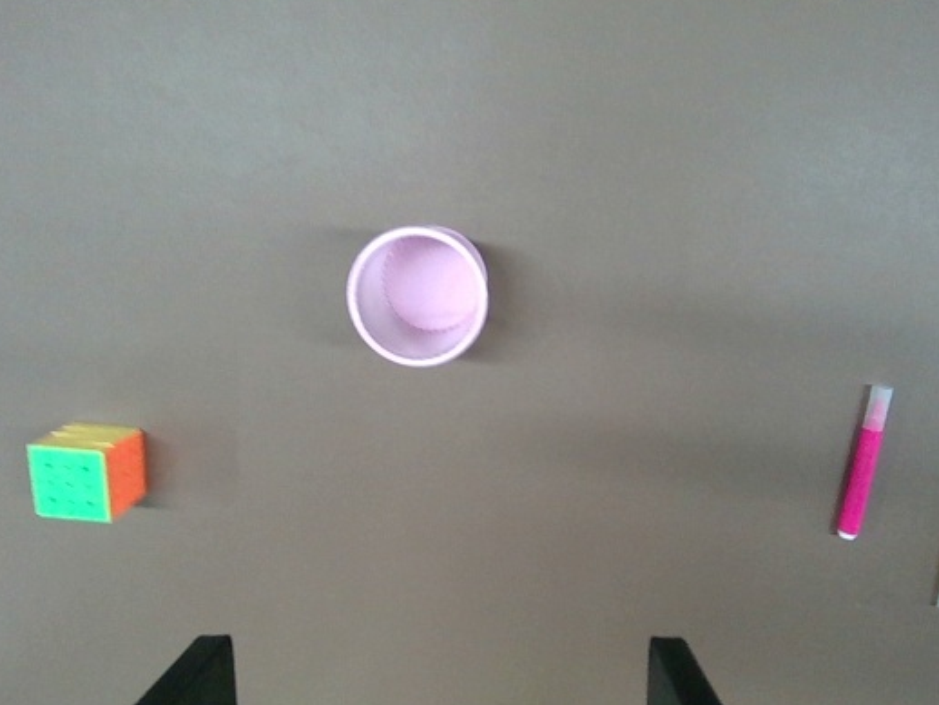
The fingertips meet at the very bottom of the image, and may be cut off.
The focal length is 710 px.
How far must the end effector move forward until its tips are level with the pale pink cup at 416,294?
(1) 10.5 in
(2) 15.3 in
(2) 15.3 in
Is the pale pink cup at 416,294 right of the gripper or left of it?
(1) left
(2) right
(1) left
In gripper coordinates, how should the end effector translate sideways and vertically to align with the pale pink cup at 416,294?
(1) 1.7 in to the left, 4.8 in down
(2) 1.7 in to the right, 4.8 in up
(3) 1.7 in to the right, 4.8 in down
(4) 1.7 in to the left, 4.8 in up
(4) 1.7 in to the left, 4.8 in up
